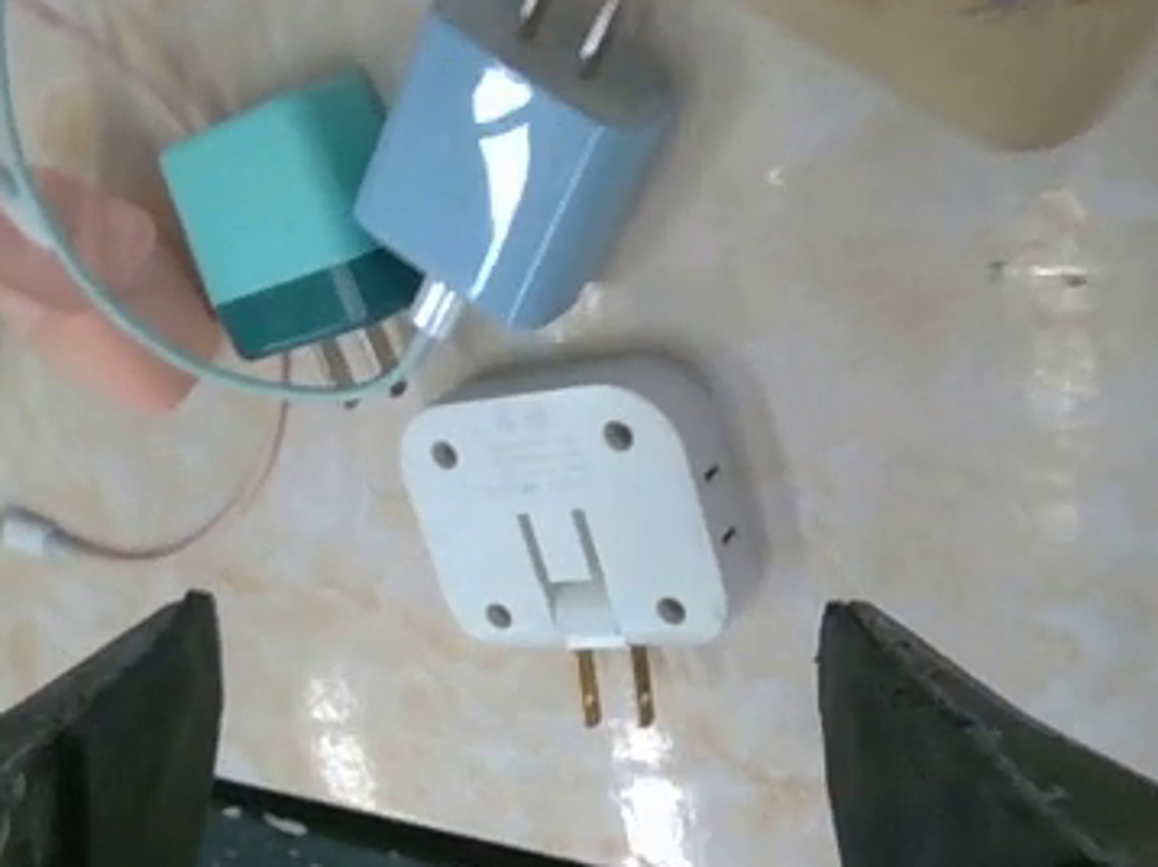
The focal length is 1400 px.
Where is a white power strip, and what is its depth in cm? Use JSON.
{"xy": [570, 460], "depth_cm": 26.2}
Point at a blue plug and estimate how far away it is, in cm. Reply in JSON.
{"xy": [532, 114], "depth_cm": 22.5}
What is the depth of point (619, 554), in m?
0.265
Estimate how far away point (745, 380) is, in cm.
25.6
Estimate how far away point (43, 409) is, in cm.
35.7
